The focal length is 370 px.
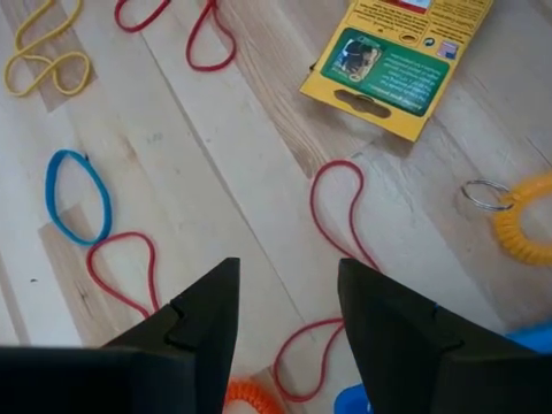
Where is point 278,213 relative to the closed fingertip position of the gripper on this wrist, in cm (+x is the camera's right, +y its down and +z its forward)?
(-0.3, -1.5, 11.4)

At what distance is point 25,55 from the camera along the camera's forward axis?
0.904ft

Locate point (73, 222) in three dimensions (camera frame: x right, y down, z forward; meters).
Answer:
(-0.139, 0.011, 0.247)

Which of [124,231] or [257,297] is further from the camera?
[124,231]

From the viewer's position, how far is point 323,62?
220mm

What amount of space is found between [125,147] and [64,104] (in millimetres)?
64

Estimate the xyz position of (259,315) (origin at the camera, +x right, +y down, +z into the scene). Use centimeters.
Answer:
(-1.0, 6.3, 21.6)

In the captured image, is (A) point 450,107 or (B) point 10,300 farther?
(B) point 10,300

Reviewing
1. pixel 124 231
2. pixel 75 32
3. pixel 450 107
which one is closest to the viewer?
pixel 450 107

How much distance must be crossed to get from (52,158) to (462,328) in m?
0.27

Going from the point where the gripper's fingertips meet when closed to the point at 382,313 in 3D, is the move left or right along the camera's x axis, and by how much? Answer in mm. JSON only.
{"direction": "right", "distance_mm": 17}

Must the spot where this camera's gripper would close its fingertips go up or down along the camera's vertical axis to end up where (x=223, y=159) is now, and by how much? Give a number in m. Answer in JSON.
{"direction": "up", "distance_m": 0.049}

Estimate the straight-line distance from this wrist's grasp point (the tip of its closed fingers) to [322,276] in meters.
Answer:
0.11

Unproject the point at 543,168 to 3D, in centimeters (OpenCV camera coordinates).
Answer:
(13.9, -2.0, 20.2)

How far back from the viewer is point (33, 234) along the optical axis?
25.1cm

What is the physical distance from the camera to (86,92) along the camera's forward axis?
0.26m

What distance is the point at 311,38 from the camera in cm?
23.6

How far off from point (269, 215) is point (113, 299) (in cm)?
11.4

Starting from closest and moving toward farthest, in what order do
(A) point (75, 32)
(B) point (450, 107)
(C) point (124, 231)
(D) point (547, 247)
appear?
1. (D) point (547, 247)
2. (B) point (450, 107)
3. (C) point (124, 231)
4. (A) point (75, 32)

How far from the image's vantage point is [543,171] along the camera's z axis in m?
0.20

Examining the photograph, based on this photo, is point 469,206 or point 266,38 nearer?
point 469,206

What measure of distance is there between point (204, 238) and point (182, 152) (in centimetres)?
5.8

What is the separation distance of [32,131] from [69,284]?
0.385ft

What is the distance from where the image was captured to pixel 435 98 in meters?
0.21

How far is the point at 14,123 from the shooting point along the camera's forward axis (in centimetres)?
26.8

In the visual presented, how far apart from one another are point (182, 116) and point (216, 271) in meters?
0.18

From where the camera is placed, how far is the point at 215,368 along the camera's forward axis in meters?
0.07
